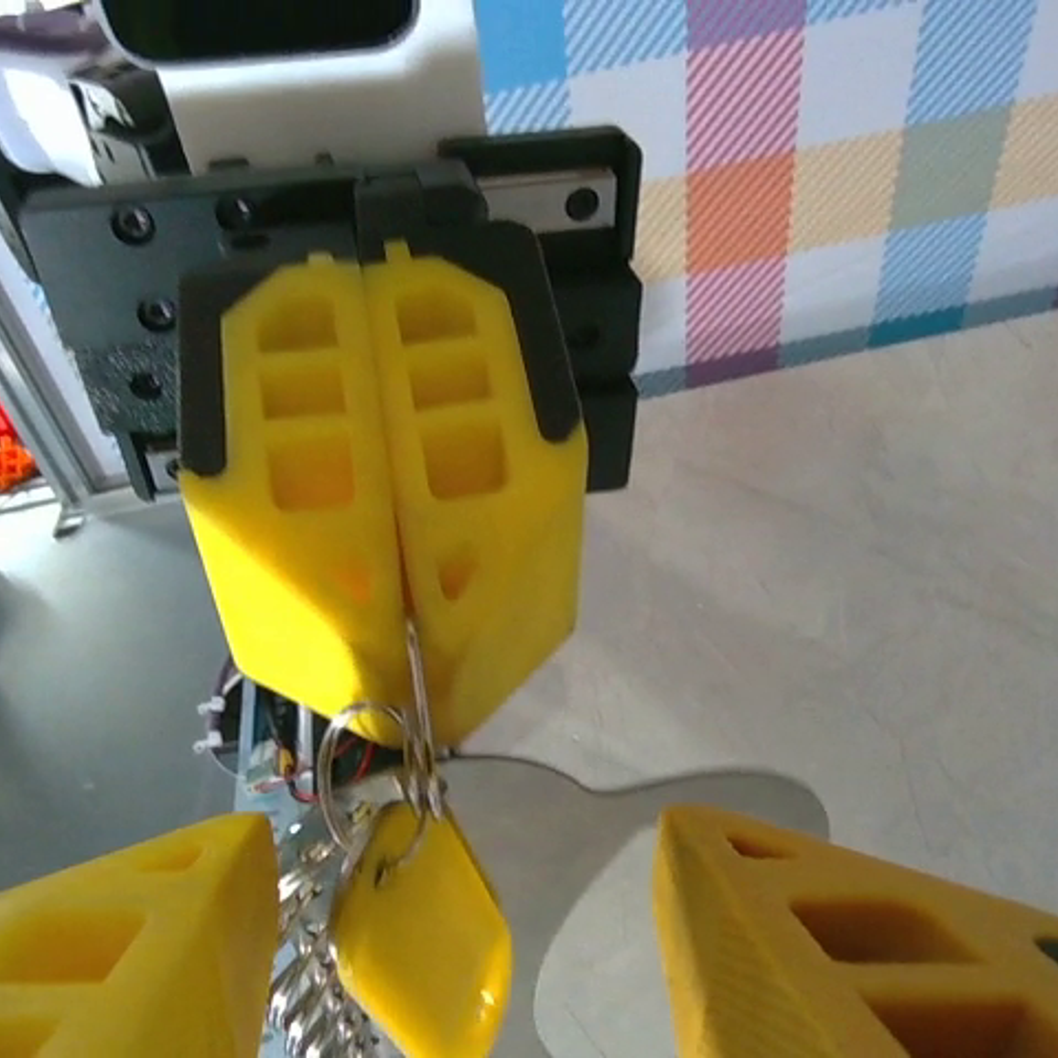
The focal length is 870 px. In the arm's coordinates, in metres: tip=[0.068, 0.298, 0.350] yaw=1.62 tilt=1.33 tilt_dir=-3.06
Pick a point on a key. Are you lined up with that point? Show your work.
Key: pixel (422, 931)
Spot straight below the gripper: (477, 912)
Gap right in the picture ≈ -0.005 m
Gap up in the picture ≈ -0.003 m
Picture right, in the arm's axes = (cos(yaw), sin(yaw)) = (cos(1.62), sin(1.62)) = (-0.049, 0.999)
Picture up, in the arm's axes = (-sin(yaw), cos(yaw)) = (-0.999, -0.049)
Move = gap right × picture right + gap up × picture up = -0.005 × (-0.049, 0.999) + (-0.003) × (-0.999, -0.049) = (0.003, -0.005) m
Target = tip + move = (0.068, 0.298) + (0.003, -0.005) = (0.071, 0.293) m
Distance to move = √(0.003² + (-0.005)²) = 0.006 m
Lined up (within 0.02 m)? 0.006 < 0.02, so yes
